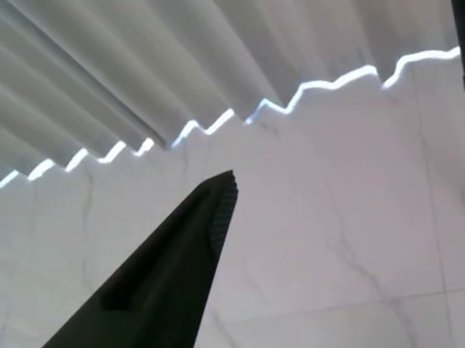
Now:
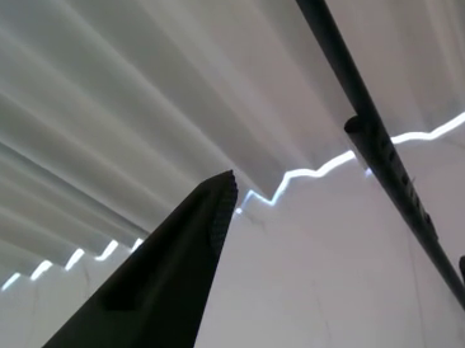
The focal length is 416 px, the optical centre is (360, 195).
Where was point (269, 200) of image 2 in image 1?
[284, 108]
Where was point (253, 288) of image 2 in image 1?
[267, 188]
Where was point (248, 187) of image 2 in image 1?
[263, 94]
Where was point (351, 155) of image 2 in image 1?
[368, 70]
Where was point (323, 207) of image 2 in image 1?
[339, 117]
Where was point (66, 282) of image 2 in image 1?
[67, 185]
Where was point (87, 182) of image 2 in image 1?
[102, 71]
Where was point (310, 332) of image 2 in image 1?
[325, 225]
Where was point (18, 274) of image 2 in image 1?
[16, 172]
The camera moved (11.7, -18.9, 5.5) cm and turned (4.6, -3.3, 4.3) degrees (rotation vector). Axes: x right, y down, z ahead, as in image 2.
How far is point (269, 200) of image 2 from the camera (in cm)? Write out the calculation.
In image 1: (284, 108)
Lens distortion: small
With the camera's turn undone = (284, 108) rotated by (-4.6, 3.3, -4.3) degrees = (304, 148)
Disparity in y = 148 - 200 = -52 px
Pixels from centre = 148 - 195 = -47 px
Depth = (focal length * move down - pixels from centre * move ahead) / disparity = (416 * (-18.9) - (-47) * 5.5) / (-52) = (-7862.4 - (-258.5)) / (-52) = -7603.9 / (-52) = 146.2 cm
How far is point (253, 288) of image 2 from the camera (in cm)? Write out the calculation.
In image 1: (267, 188)
Lens distortion: small
With the camera's turn undone = (267, 188) rotated by (-4.6, 3.3, -4.3) degrees = (293, 227)
Disparity in y = 227 - 288 = -61 px
Pixels from centre = 227 - 195 = 32 px
Depth = (focal length * move down - pixels from centre * move ahead) / disparity = (416 * (-18.9) - 32 * 5.5) / (-61) = (-7862.4 - 176) / (-61) = -8038.4 / (-61) = 131.8 cm
